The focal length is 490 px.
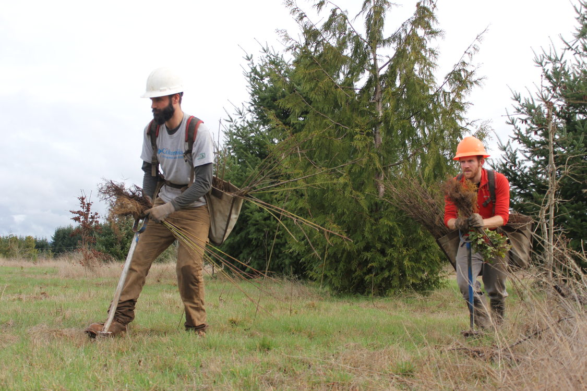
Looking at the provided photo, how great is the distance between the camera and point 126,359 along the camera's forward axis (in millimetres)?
3682

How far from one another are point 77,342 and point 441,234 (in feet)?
12.5

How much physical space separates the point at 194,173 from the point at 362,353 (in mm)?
2160

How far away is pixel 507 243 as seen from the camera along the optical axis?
4984 mm

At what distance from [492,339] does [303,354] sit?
1638 millimetres

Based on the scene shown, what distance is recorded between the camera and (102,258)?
1435 cm

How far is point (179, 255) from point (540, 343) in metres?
3.03

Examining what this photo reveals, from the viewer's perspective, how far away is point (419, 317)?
238 inches

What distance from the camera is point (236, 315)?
5758 millimetres

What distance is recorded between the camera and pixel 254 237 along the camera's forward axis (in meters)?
11.7

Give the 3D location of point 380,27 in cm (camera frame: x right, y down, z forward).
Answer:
(155, -300, 880)

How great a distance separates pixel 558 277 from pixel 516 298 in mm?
2868

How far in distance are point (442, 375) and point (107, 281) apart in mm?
8523

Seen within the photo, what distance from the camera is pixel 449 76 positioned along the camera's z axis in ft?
27.7

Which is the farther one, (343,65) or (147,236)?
(343,65)

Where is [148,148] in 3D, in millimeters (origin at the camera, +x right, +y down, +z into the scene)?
(-1428, -461, 4871)

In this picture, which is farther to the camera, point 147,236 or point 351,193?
point 351,193

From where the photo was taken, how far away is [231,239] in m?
11.9

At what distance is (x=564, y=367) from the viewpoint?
2707 mm

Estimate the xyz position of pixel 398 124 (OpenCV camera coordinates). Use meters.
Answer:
(1.74, -1.17, 8.19)

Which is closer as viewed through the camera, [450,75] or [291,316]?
[291,316]

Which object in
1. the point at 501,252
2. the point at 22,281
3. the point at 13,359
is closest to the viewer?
the point at 13,359

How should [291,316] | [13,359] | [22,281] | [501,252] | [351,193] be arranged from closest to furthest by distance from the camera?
[13,359]
[501,252]
[291,316]
[351,193]
[22,281]
